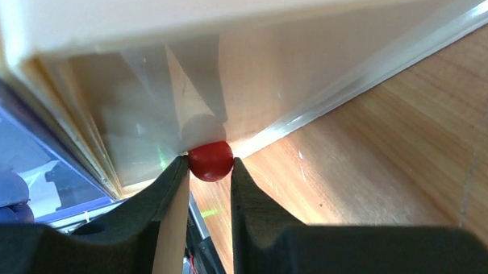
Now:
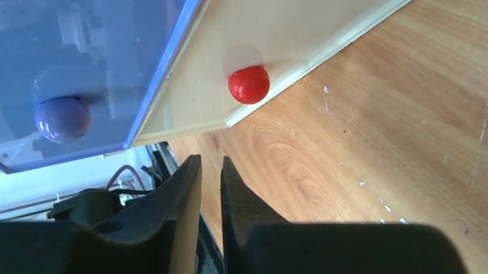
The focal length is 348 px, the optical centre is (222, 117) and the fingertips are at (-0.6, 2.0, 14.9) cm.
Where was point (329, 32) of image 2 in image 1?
[297, 103]
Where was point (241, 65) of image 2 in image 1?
[204, 140]
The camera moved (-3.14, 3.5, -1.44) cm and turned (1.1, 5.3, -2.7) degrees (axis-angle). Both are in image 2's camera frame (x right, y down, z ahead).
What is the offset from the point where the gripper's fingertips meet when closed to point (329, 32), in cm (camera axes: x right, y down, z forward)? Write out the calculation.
In image 1: (297, 103)
Lens distortion: small
Corrected for the turn = (297, 103) rotated by (-1.1, -5.3, 2.7) degrees = (264, 113)
Parallax in y = 113 − 32 = 81 px
Pixels from centre = 113 − 117 = -4 px
Depth = (focal length × move down − pixels from centre × move ahead) ÷ parallax = (348 × 3.5 − (-4) × (-1.44)) ÷ 81 = (1218 − 5.76) ÷ 81 = 1212.24 ÷ 81 = 15.0 cm
Right of the camera = (x − centre x) × depth ÷ focal length = (329 − 222) × 15.0 ÷ 348 = 4.6 cm
Down from the camera = (y − centre y) × depth ÷ focal length = (32 − 117) × 15.0 ÷ 348 = -3.7 cm
From the fingertips = (right, down, depth) − fingertips = (4.6, -3.7, 15.0) − (-0.6, 2.0, 14.9) = (5.2, -5.7, 0.1) cm
Between the fingers? no
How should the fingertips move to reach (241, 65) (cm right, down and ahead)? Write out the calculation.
In image 1: (204, 140)
Lens distortion: small
Corrected for the turn = (204, 140) rotated by (-1.1, -5.3, 2.7) degrees = (170, 145)
Parallax in y = 145 − 65 = 80 px
Pixels from centre = 145 − 117 = 28 px
Depth = (focal length × move down − pixels from centre × move ahead) ÷ parallax = (348 × 3.5 − 28 × (-1.44)) ÷ 80 = (1218 − (-40.32)) ÷ 80 = 1258.32 ÷ 80 = 15.7 cm
Right of the camera = (x − centre x) × depth ÷ focal length = (241 − 222) × 15.7 ÷ 348 = 0.9 cm
Down from the camera = (y − centre y) × depth ÷ focal length = (65 − 117) × 15.7 ÷ 348 = -2.3 cm
From the fingertips = (right, down, depth) − fingertips = (0.9, -2.3, 15.7) − (-0.6, 2.0, 14.9) = (1.5, -4.3, 0.8) cm
Between the fingers? no
